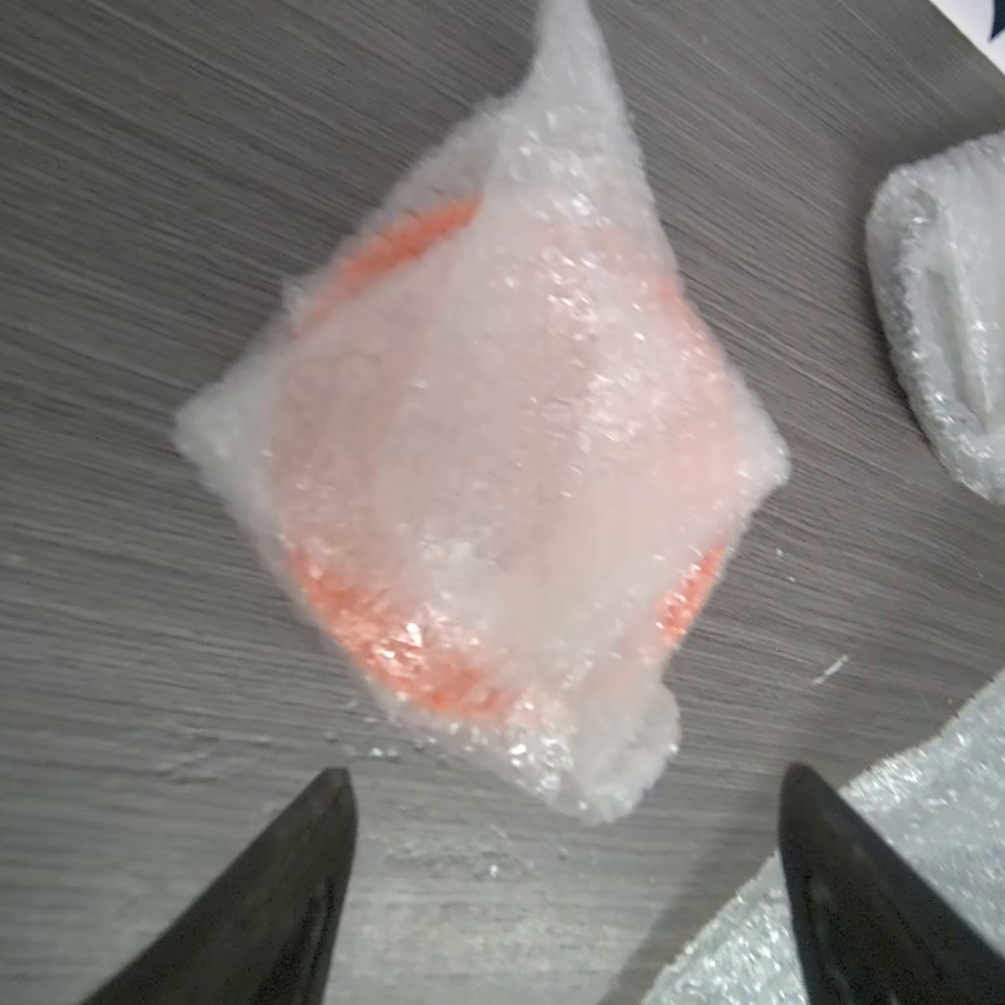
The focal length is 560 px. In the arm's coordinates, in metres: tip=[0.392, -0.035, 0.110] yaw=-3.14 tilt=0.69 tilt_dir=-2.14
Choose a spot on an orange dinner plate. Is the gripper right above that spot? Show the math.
Orange dinner plate: at (432, 671)
Spot straight below the gripper: (457, 718)
Offset right in the picture ≈ -0.007 m
Offset up in the picture ≈ 0.011 m
Picture right, in the arm's axes = (cos(yaw), sin(yaw)) = (cos(-3.14), sin(-3.14)) = (-1.000, -0.002)
Picture up, in the arm's axes = (-sin(yaw), cos(yaw)) = (0.002, -1.000)
Move = offset right · picture right + offset up · picture up = -0.007 · (-1.000, -0.002) + 0.011 · (0.002, -1.000) = (0.007, -0.011) m
Goal = tip + move = (0.392, -0.035) + (0.007, -0.011) = (0.399, -0.046) m
Distance to move = √(0.007² + (-0.011)²) = 0.013 m
Lined up (within 0.02 m)? 0.013 < 0.02, so yes
